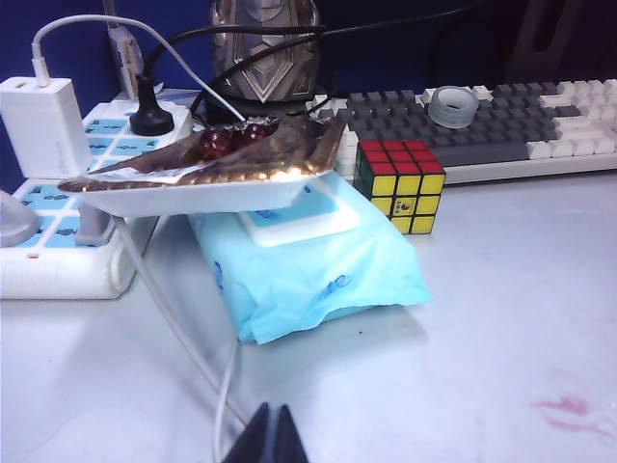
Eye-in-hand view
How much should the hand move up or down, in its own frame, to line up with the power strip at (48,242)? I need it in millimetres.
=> 60 mm down
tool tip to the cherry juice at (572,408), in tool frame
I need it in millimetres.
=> 144 mm to the right, then 116 mm down, then 96 mm forward
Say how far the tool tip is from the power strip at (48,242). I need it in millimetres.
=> 244 mm
